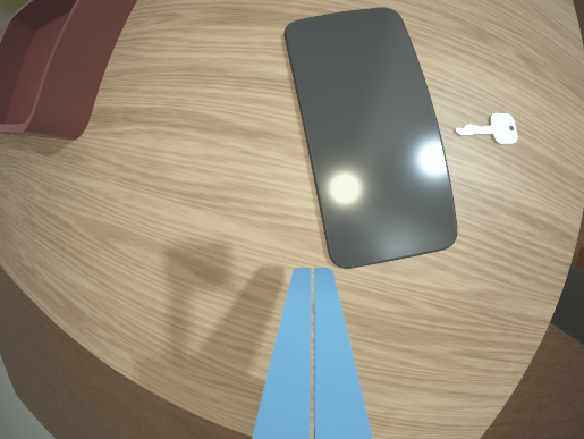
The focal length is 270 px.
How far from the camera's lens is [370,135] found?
138mm

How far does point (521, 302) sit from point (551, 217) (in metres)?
0.065

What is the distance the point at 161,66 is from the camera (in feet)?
0.549

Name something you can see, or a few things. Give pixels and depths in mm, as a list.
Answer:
- phone (371, 137): 138 mm
- key (494, 128): 127 mm

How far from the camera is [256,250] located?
0.163 metres

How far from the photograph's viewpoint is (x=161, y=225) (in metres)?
0.175

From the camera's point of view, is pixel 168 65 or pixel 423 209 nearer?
pixel 423 209

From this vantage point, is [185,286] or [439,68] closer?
[439,68]

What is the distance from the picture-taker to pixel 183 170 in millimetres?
168

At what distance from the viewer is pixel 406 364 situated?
15.1 centimetres

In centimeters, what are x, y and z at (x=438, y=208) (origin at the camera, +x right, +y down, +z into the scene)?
(8.1, -0.7, 13.4)

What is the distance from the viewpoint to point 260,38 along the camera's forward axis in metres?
0.153

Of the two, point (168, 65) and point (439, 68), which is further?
point (168, 65)

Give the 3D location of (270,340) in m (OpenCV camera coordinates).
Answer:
(-0.015, 0.081, 0.166)

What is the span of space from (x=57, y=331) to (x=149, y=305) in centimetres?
240.0

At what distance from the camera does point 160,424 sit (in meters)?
1.332

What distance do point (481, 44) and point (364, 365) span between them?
23.8 cm

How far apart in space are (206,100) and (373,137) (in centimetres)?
11.0
